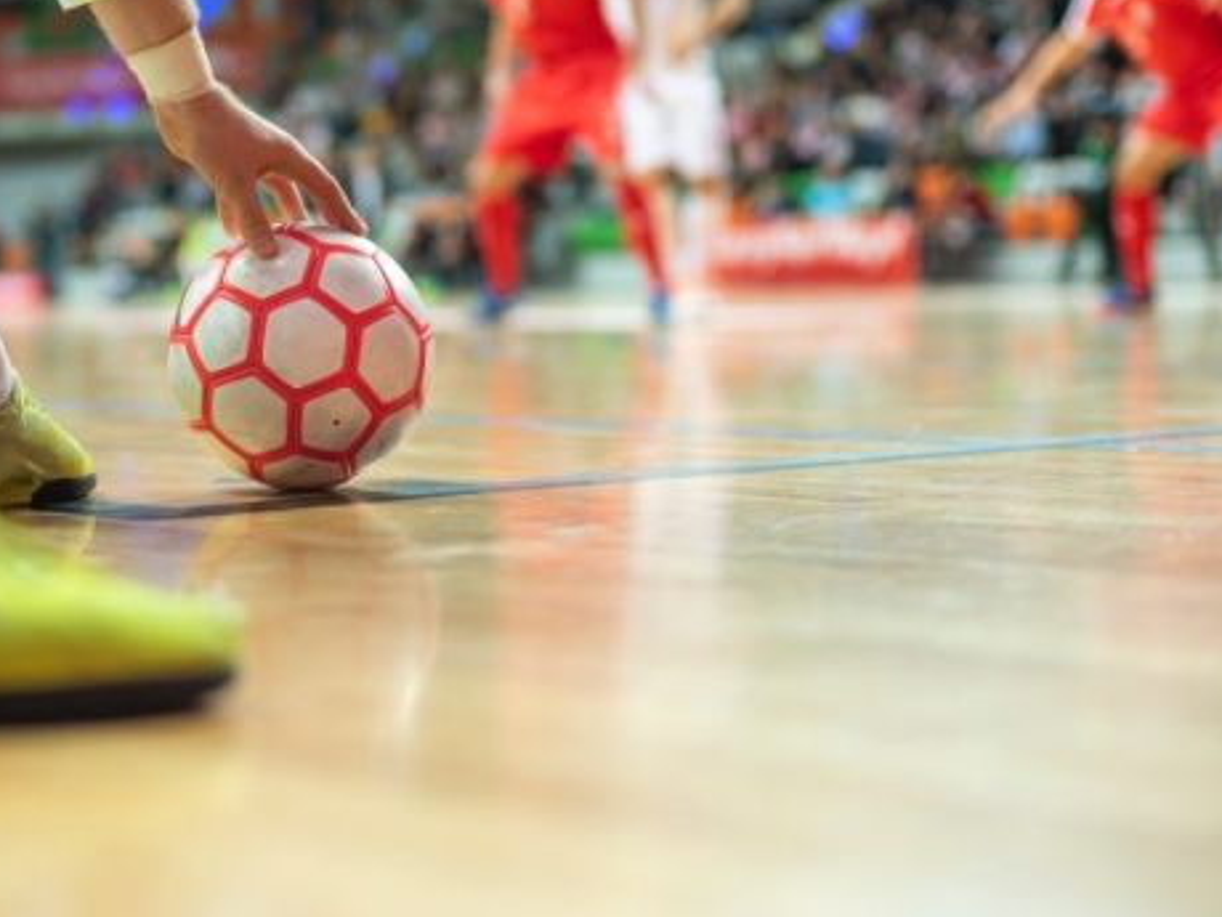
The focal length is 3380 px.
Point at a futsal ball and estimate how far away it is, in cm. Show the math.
Position in the image: (301, 357)
Edges: (179, 402), (423, 309)
Size in the image = √((423 - 179)² + (402 - 309)²) = 261 px
Actual size ≈ 20.3 cm
Depth = focal length · actual size / size in the image = 3380 · 20.3 / 261 = 262.9 cm
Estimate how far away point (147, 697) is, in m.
2.03
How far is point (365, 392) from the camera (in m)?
2.63
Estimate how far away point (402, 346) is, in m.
2.65
